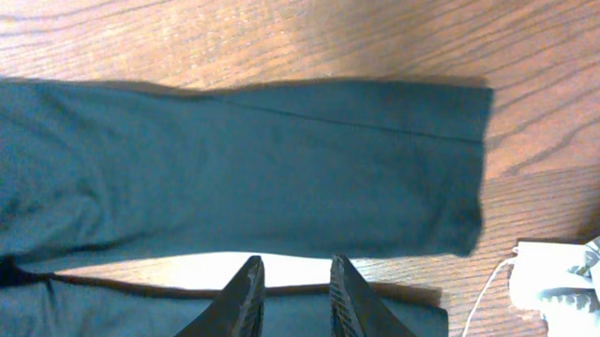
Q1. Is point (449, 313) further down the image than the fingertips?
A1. yes

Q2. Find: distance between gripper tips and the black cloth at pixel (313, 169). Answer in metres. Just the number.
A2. 0.15

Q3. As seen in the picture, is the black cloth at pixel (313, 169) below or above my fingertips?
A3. above

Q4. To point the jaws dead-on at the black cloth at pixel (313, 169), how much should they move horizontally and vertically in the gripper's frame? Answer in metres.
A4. right: 0.01, down: 0.03

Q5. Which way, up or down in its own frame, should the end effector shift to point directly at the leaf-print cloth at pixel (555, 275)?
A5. down

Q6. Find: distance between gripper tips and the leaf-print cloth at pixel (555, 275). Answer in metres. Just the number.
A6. 0.21

